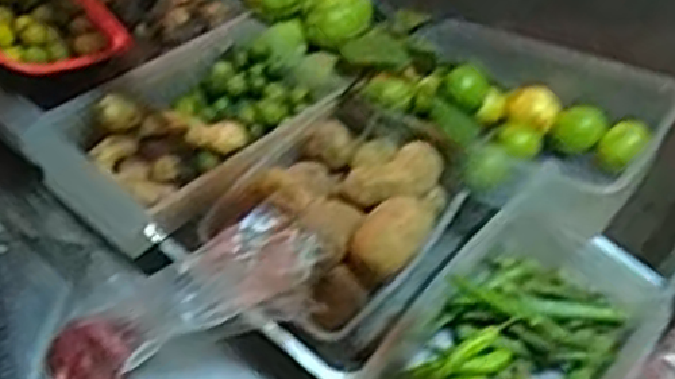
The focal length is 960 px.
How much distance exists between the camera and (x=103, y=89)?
0.789m

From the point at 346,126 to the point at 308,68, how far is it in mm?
114

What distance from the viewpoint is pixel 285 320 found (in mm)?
743

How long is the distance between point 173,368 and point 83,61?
0.856 ft

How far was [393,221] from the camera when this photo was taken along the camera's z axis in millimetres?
782

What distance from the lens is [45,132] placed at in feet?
2.478

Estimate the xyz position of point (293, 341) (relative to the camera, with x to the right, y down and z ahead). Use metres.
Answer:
(-0.035, 0.121, 0.764)

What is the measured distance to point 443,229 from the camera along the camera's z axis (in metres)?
0.867

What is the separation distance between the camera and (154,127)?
79.2cm

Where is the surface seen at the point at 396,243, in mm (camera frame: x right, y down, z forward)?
(45, 43, 772)

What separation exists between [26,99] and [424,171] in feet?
1.122

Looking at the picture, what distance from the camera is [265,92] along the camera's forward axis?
0.936 m

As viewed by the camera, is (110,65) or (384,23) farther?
(384,23)

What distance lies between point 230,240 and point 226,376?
13.6 centimetres

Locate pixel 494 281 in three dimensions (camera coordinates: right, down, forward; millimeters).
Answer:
(133, 79, 852)

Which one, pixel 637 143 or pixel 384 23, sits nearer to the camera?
pixel 637 143

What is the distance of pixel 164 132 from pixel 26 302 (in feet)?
0.609

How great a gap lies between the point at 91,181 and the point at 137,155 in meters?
0.045

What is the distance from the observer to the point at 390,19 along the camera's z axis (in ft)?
3.110

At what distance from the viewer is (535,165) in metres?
0.895
